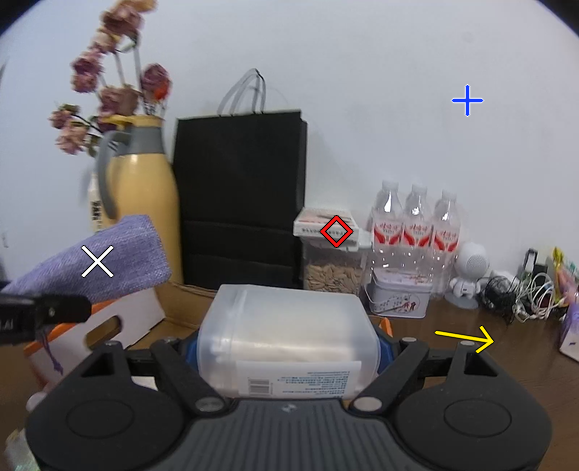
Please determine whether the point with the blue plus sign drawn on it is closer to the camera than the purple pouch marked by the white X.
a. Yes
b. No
b

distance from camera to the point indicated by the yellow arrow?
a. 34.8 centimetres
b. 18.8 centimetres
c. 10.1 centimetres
a

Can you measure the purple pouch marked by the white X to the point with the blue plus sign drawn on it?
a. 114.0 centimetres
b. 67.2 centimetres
b

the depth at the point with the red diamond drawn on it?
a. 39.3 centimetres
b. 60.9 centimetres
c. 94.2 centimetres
a

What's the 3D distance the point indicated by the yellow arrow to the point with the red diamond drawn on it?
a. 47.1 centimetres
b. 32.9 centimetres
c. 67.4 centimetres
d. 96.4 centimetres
b

